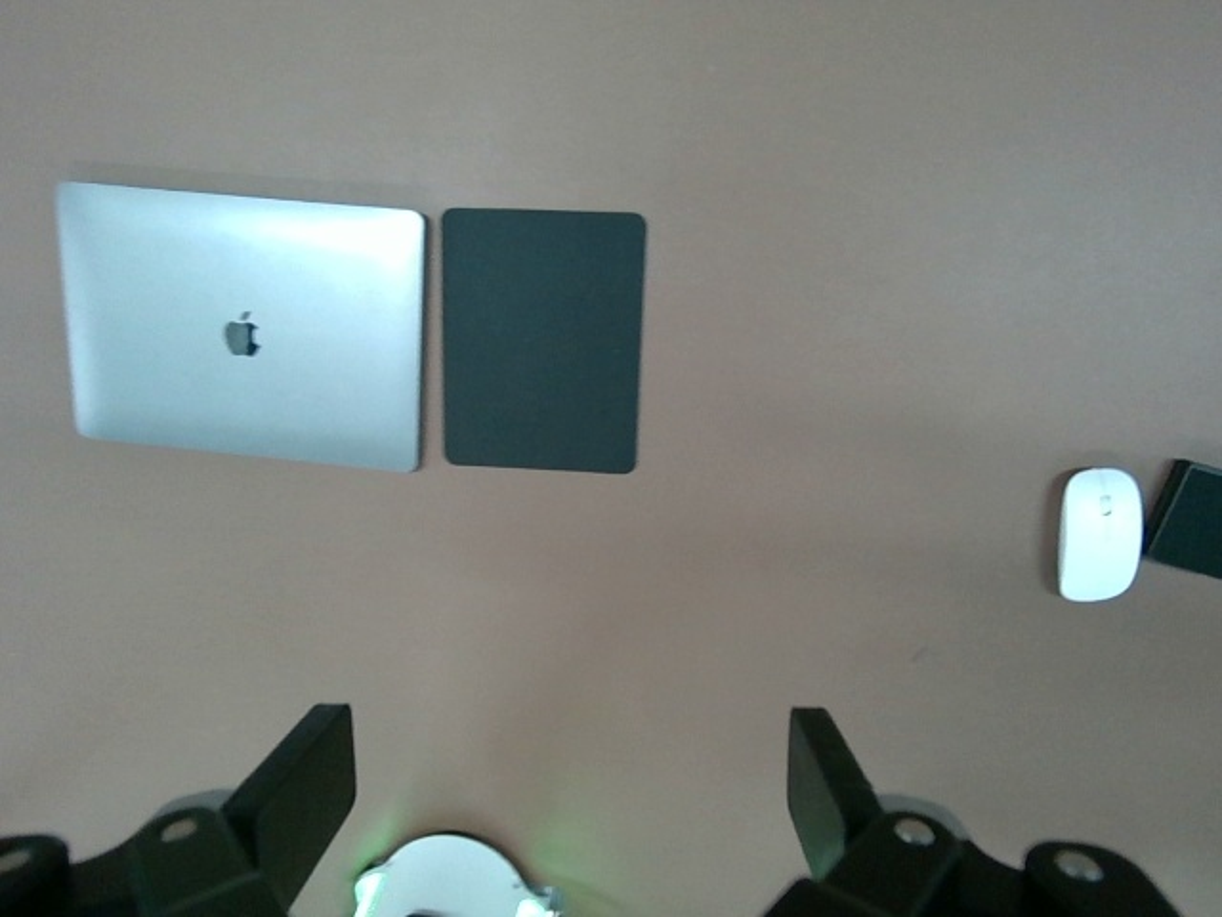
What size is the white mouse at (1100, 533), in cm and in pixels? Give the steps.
Real size ≈ 10.8 cm
Opposite edges: (1098, 598), (1104, 468)
Apparent size = √((1104 − 1098)² + (598 − 468)²) = 130 px
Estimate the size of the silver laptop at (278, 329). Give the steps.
Real size ≈ 30.7 cm
Opposite edges: (67, 312), (421, 341)
Apparent size = √((421 − 67)² + (341 − 312)²) = 355 px
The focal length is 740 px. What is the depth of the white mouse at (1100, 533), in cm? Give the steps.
Distance from the camera = focal length × real size ÷ apparent size = 740 × 10.8 ÷ 130 = 61.5 cm
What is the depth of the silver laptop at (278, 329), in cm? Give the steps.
Distance from the camera = focal length × real size ÷ apparent size = 740 × 30.7 ÷ 355 = 64.0 cm
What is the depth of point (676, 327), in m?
0.591
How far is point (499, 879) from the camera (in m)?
0.705
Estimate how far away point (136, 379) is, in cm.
62.7
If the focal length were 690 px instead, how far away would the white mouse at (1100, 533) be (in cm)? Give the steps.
Distance from the camera = focal length × real size ÷ apparent size = 690 × 10.8 ÷ 130 = 57.3 cm
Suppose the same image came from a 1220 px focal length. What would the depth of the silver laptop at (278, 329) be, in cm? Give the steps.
Distance from the camera = focal length × real size ÷ apparent size = 1220 × 30.7 ÷ 355 = 105.5 cm
